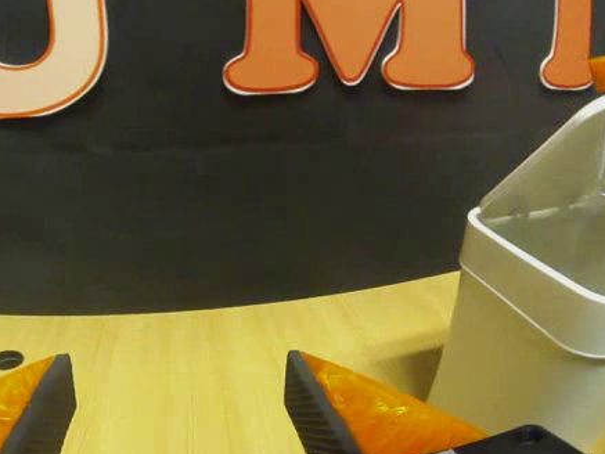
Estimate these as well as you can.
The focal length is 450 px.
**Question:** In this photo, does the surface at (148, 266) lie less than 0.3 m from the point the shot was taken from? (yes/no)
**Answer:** no

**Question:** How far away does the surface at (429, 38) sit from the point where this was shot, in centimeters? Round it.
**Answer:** Roughly 54 cm from the viewpoint.

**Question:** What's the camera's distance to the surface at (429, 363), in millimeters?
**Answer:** Maybe 591 mm.

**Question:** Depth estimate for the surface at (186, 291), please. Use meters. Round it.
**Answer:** I'd estimate 0.63 m.

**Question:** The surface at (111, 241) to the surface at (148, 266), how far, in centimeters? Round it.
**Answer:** Just about 7 cm.

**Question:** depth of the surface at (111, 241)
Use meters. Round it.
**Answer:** I'd say 0.55 m.

